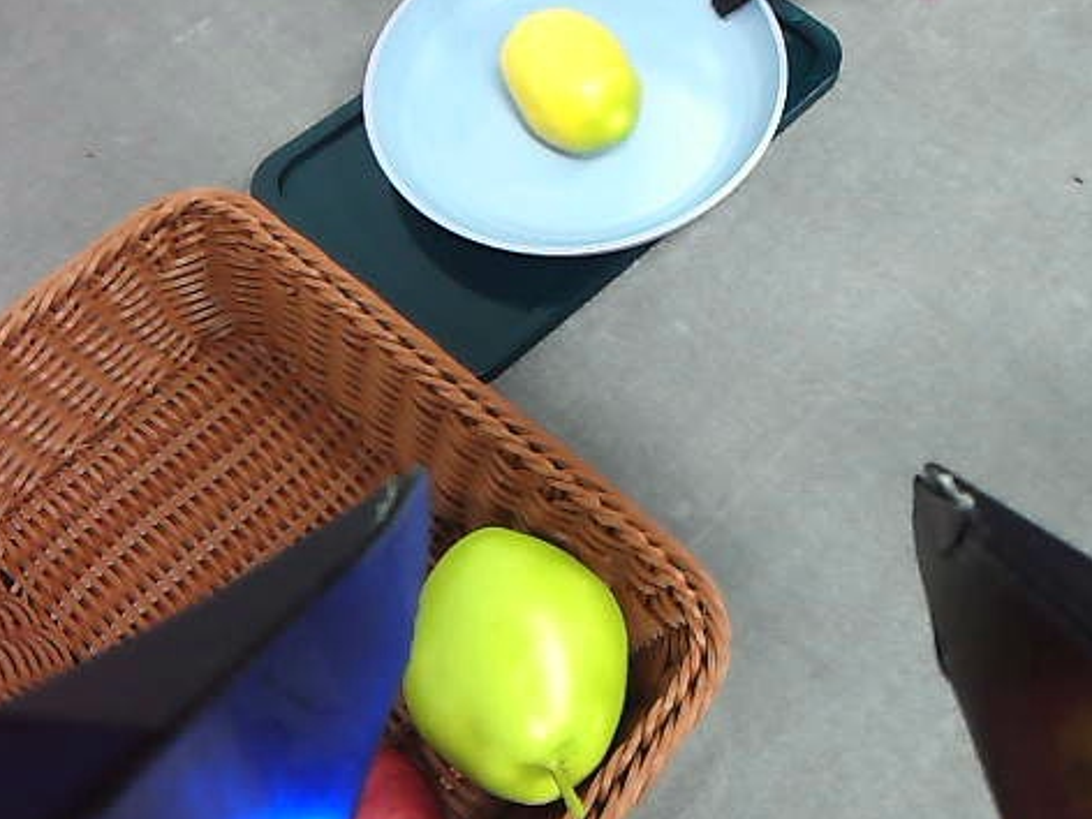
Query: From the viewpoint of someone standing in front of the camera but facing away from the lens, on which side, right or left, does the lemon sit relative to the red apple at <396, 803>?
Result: Right.
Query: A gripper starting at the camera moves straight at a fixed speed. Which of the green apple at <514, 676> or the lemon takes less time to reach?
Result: The green apple.
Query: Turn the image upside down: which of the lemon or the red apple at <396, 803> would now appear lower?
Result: The lemon.
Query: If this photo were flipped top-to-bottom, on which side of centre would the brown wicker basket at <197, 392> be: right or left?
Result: Left.
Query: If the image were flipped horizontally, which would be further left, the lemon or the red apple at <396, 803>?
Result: The lemon.
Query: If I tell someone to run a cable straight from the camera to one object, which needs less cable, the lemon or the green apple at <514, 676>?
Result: The green apple.
